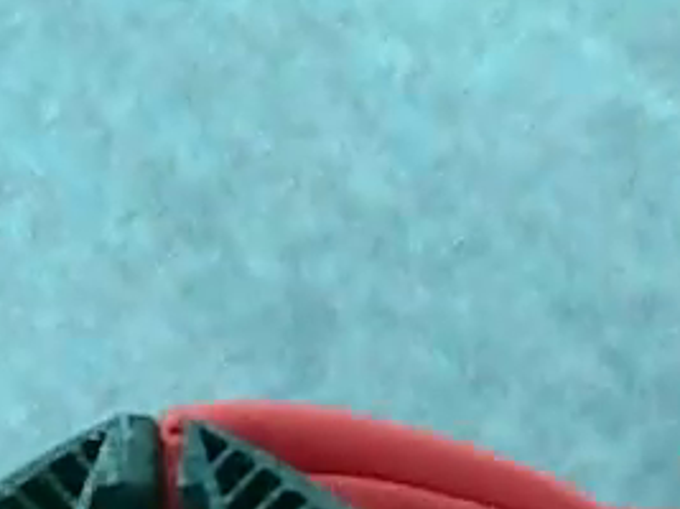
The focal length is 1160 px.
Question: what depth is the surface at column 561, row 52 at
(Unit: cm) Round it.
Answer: 39

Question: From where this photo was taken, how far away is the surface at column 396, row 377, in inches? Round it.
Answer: 14

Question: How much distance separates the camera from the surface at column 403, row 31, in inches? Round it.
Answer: 16

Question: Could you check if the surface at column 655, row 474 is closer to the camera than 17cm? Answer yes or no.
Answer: No

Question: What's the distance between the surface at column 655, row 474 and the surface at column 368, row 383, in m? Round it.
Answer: 0.08

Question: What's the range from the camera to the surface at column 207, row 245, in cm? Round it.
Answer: 38

